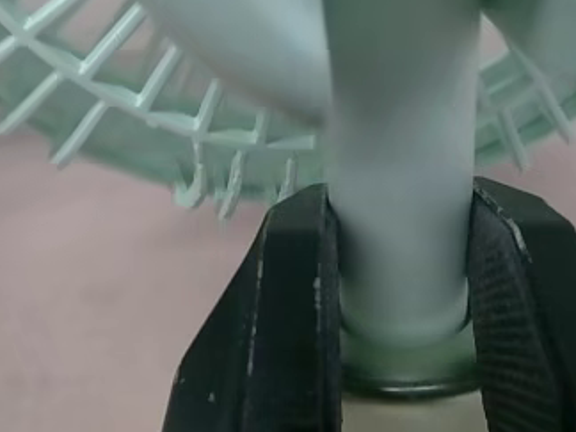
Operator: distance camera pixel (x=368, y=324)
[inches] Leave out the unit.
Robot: 4
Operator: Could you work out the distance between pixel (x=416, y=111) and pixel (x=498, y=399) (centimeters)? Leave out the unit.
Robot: 3
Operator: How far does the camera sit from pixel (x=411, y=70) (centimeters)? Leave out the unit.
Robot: 7
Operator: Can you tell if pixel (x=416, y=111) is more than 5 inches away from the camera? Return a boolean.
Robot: false
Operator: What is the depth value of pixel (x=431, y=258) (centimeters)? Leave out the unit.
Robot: 8
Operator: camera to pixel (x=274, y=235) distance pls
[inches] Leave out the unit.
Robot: 3
